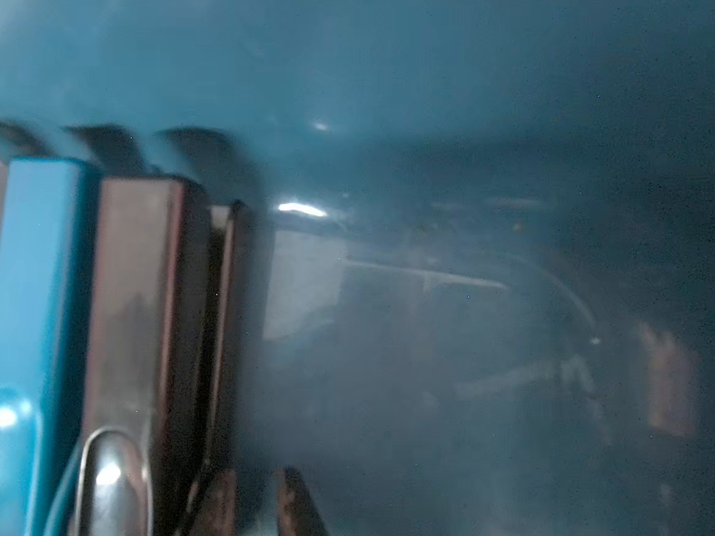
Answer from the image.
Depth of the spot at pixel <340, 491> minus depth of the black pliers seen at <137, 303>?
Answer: About 1.3 inches further away.
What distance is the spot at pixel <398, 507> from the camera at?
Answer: It's roughly 4.2 inches from the lens.
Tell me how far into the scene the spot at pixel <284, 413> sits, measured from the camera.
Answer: Around 4.3 inches.
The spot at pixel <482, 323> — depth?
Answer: Estimated at 4.2 inches.
